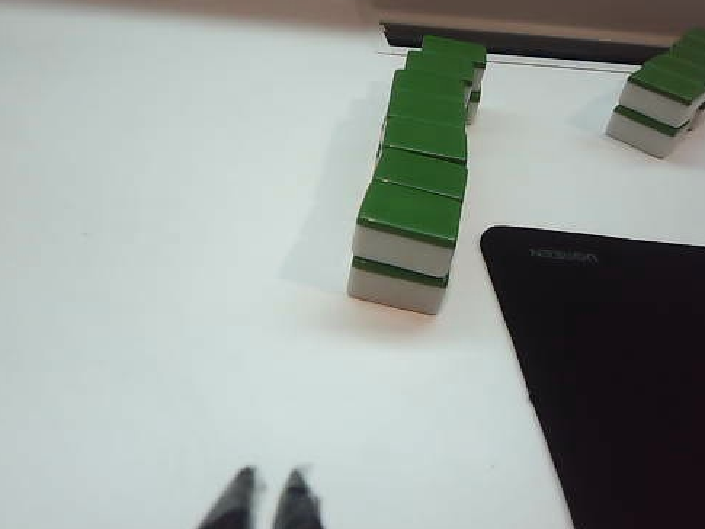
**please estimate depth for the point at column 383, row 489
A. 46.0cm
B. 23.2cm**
B

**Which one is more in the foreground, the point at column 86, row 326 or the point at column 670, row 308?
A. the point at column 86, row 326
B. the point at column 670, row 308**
A

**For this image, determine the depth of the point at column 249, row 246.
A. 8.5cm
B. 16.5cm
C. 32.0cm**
C

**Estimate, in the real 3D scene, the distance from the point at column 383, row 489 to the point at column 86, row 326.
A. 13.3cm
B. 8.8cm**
A

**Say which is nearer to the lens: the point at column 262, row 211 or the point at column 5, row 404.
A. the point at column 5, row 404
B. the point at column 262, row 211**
A

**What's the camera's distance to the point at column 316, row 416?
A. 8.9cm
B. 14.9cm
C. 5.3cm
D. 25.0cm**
D

